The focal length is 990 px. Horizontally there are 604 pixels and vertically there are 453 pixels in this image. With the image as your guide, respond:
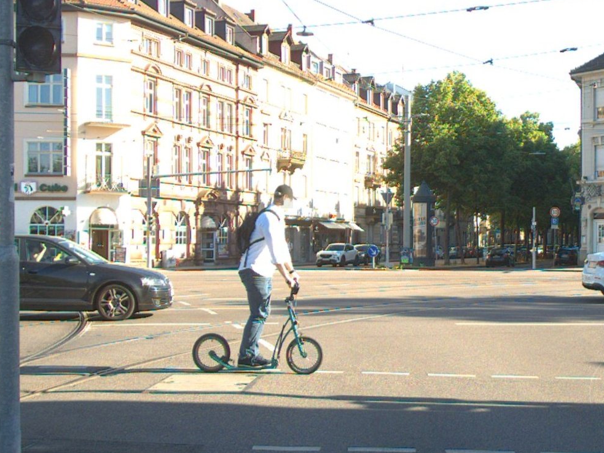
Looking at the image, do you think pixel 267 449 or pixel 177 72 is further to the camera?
pixel 177 72

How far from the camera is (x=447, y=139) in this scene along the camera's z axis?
2586 inches

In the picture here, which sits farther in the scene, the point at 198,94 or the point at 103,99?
the point at 198,94

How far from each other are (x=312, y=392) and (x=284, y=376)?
94 centimetres

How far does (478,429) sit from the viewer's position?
7660mm

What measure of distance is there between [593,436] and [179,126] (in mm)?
60491

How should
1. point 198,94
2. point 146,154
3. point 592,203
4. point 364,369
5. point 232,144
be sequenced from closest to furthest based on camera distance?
point 364,369 → point 592,203 → point 146,154 → point 198,94 → point 232,144

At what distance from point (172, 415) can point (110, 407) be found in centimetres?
61

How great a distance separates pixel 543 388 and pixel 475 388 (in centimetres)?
67

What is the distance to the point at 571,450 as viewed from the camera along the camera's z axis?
22.8ft

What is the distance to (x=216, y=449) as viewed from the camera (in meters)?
7.03

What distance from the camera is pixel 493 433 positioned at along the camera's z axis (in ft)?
24.7

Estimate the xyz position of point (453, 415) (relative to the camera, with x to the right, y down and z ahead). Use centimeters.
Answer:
(126, 151, 822)

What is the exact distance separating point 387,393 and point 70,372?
3.47 m

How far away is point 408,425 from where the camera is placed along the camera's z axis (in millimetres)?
7735

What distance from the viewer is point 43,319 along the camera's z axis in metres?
17.6

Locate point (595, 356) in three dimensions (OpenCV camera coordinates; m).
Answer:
(3.69, 1.57, 12.17)

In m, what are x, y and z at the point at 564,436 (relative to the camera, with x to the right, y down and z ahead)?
(2.01, 1.54, 7.43)

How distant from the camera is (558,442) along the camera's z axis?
7.22 meters

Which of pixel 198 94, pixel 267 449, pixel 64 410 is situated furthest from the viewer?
pixel 198 94

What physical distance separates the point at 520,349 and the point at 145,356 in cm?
481

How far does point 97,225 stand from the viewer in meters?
59.9
